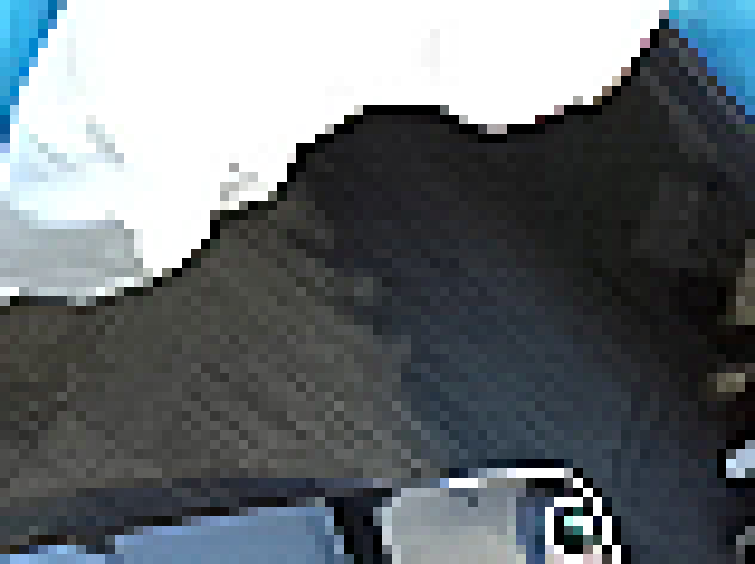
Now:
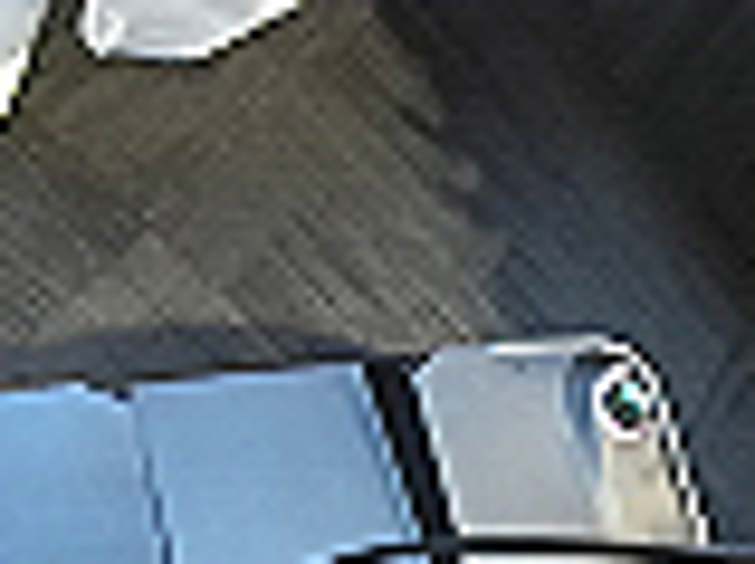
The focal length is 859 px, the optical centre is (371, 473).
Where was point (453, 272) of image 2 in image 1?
[368, 387]
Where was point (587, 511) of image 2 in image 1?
out of view
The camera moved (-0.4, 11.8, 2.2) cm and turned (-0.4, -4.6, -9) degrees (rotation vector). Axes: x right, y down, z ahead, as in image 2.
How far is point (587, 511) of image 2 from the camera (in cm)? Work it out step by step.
Same point in image 1: out of view, so can't triangulate
Depth by eye ≈ 61.9 cm
